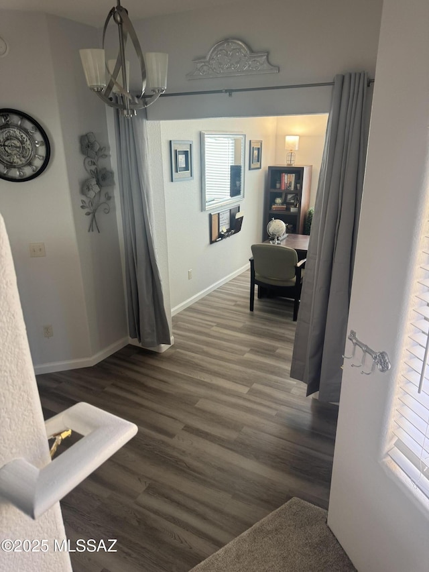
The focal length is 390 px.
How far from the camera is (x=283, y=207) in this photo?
636cm

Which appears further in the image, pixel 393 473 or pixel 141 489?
pixel 141 489

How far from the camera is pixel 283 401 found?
3.06 m

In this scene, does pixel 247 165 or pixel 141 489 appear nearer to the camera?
pixel 141 489

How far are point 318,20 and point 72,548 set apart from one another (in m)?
3.22

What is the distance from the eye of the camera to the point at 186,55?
280 centimetres

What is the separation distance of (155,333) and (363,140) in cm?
234

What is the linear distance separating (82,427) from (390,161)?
129cm

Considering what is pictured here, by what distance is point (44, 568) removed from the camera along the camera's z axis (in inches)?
27.9

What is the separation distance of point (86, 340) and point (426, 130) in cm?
305

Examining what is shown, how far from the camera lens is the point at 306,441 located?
2.65 meters

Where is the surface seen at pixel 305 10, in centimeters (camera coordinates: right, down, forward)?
(55, -166, 236)

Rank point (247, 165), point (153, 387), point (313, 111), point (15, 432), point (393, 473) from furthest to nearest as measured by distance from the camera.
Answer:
point (247, 165), point (153, 387), point (313, 111), point (393, 473), point (15, 432)

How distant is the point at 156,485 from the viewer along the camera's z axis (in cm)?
232

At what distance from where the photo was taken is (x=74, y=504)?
220 centimetres

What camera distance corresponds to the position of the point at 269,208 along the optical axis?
21.3ft

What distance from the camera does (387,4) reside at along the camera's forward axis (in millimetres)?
1336

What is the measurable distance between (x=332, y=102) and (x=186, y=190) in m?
2.38

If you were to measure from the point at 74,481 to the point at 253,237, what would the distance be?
5.97m

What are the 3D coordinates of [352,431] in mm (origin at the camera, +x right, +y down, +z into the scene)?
(614, 648, 1748)

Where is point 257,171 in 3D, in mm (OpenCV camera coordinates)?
(667, -1768, 6051)

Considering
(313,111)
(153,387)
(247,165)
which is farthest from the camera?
(247,165)

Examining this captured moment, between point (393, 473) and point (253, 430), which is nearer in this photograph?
point (393, 473)
